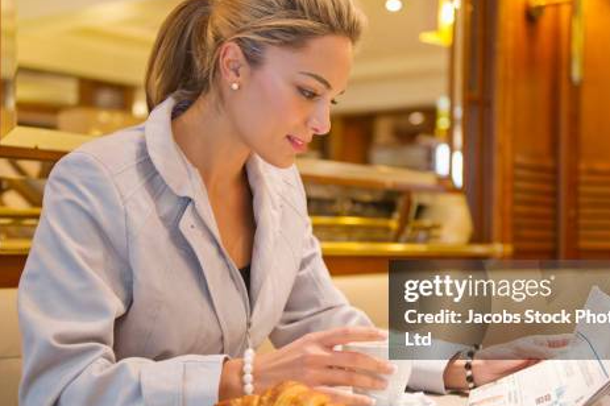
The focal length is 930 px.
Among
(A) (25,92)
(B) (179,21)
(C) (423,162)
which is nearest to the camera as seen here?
(B) (179,21)

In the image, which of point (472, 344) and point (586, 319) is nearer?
point (586, 319)

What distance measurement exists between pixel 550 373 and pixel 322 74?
2.02ft

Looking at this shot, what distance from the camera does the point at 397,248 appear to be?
2.98m

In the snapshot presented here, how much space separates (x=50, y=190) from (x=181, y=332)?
0.28 metres

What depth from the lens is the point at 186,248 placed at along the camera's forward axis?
1.38 m

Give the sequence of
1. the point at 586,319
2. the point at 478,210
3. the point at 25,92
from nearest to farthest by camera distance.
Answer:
the point at 586,319 → the point at 478,210 → the point at 25,92

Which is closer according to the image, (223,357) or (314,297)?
(223,357)

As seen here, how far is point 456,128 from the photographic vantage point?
372 centimetres

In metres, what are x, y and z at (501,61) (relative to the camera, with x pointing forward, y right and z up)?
(3.90, 0.82, 0.59)

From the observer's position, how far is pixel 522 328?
105 cm

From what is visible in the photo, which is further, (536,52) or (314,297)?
(536,52)

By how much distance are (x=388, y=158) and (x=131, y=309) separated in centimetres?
752

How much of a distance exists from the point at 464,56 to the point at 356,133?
24.0ft

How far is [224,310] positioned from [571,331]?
57cm

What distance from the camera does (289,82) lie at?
4.79 ft

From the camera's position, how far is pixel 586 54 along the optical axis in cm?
443

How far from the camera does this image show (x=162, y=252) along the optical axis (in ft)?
4.42

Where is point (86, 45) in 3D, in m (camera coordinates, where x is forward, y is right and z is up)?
(8.36, -1.95, 1.40)

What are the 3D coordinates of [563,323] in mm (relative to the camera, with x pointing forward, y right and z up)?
(1021, 285, -133)

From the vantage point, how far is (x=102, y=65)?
8588mm

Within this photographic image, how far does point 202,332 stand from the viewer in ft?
4.59

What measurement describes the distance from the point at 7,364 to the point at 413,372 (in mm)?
677
